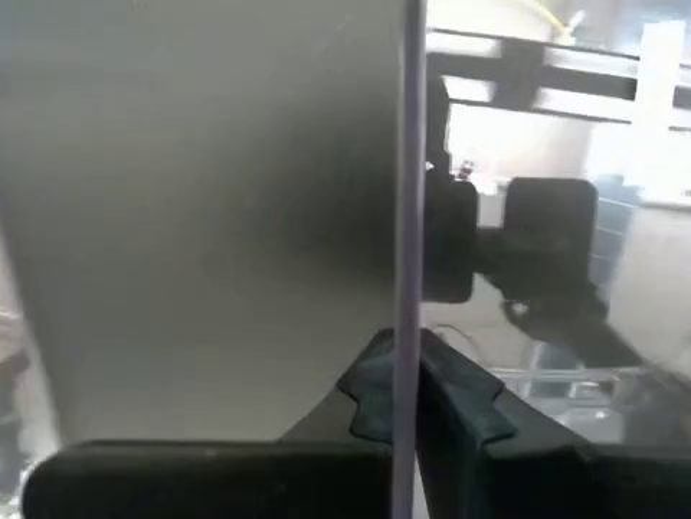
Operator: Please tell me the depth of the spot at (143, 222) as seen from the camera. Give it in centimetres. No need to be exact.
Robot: The depth is 14 cm.
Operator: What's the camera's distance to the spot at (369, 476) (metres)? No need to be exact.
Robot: Close to 0.03 m.
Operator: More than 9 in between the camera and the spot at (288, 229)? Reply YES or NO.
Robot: NO
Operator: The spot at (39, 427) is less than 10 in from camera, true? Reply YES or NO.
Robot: YES
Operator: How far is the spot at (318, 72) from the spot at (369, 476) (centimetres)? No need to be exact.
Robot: It comes to 11 cm.
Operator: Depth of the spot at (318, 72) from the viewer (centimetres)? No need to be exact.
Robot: 13 cm, roughly.
